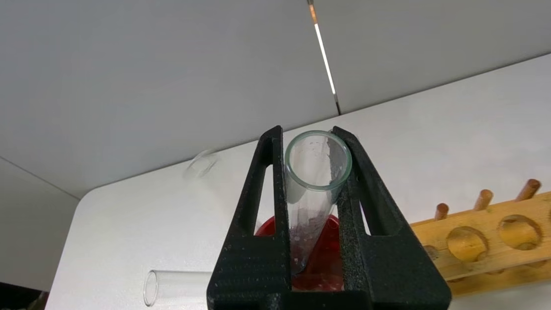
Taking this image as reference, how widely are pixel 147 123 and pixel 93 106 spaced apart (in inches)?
2.28

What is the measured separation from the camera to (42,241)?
2.011ft

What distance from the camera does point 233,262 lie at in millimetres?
76

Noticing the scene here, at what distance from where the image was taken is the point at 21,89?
31.9cm

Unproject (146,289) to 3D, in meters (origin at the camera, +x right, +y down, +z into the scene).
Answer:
(-0.142, 0.148, 0.354)

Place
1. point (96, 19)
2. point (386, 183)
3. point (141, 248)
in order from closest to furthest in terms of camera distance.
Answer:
point (96, 19), point (386, 183), point (141, 248)

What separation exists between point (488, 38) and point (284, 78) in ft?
0.709

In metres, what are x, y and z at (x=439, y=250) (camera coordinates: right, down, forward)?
(0.102, 0.059, 0.197)

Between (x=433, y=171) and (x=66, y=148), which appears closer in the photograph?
(x=433, y=171)

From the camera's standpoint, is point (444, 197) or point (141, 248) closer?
point (444, 197)

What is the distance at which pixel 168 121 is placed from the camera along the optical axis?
1.235ft

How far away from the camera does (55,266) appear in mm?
723

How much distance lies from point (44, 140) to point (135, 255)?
17.6cm

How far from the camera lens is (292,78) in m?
0.343

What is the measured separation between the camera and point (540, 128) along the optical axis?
0.305 meters

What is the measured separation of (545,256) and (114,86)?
37.6 cm

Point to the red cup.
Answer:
(321, 264)

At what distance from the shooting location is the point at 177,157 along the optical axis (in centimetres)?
43.5
